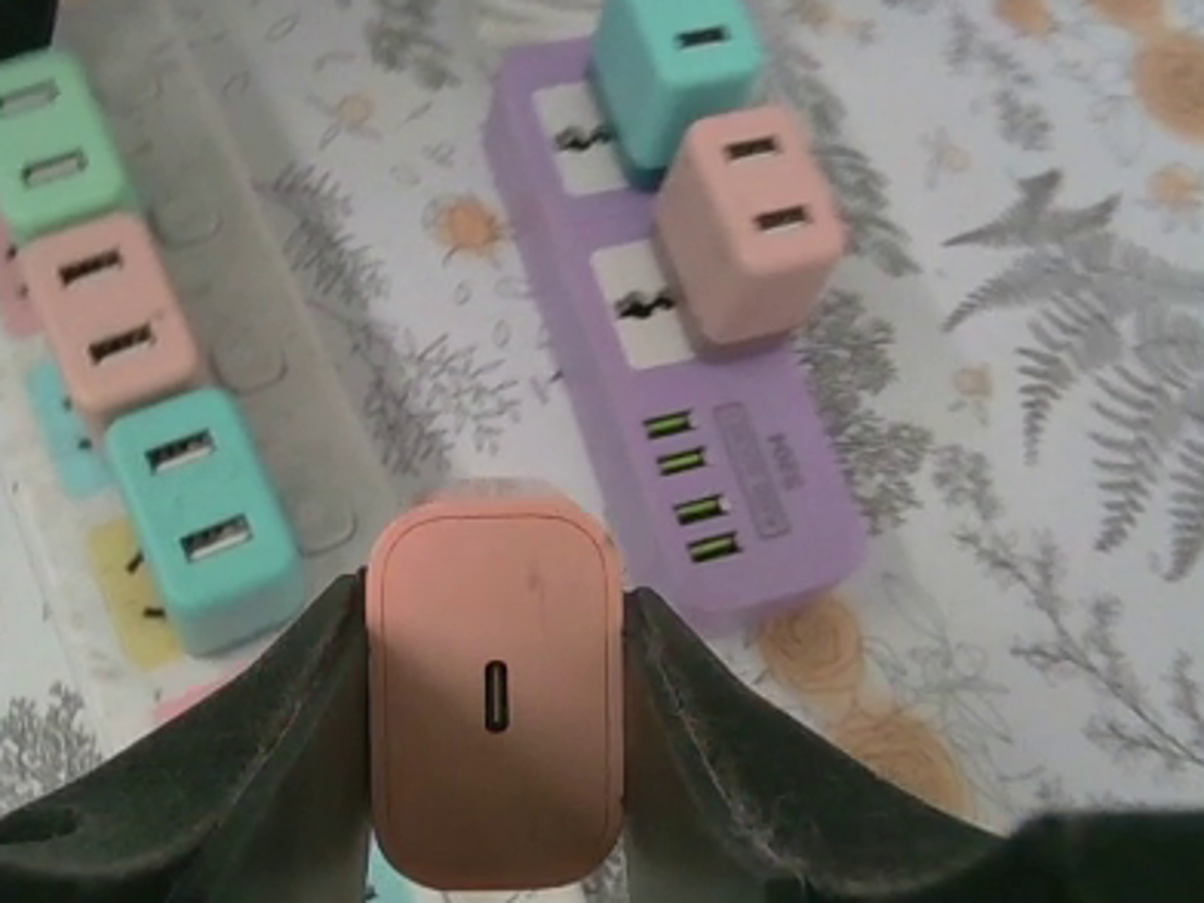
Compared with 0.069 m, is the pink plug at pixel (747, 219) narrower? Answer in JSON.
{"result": true}

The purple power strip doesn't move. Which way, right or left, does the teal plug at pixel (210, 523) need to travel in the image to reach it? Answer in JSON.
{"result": "right"}

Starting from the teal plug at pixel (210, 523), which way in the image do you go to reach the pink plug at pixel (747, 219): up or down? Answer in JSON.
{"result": "up"}

